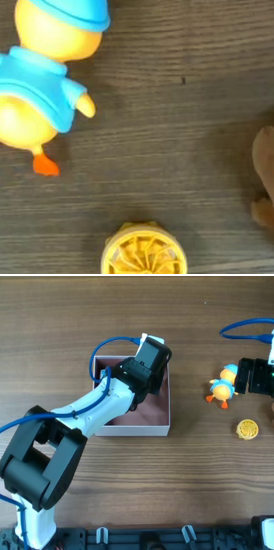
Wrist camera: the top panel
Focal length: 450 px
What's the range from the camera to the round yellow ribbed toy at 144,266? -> 26.5 cm
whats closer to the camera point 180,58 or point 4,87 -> point 4,87
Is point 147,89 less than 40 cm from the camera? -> yes
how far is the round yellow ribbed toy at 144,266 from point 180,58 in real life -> 12.8 cm
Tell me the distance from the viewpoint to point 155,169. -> 29.0 cm
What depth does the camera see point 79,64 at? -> 28.2 cm
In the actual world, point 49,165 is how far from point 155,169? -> 6.8 cm
